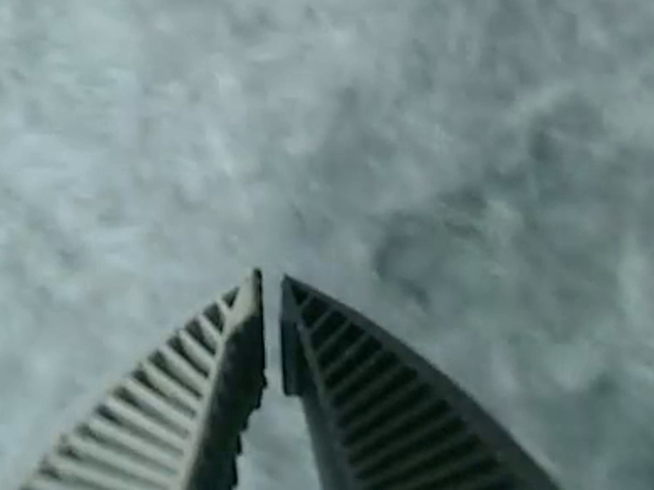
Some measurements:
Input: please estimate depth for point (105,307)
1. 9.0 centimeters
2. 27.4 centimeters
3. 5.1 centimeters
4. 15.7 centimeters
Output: 4. 15.7 centimeters
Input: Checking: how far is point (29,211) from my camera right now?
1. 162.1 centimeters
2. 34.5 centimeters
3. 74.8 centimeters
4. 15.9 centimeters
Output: 4. 15.9 centimeters
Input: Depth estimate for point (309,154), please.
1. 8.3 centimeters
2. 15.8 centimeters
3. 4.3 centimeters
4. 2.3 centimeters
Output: 2. 15.8 centimeters
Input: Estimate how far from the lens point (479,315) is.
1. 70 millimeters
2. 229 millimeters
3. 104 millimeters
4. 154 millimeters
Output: 4. 154 millimeters
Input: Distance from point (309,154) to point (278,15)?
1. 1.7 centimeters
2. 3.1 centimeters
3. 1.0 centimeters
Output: 2. 3.1 centimeters
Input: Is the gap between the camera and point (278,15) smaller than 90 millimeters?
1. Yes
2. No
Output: 2. No
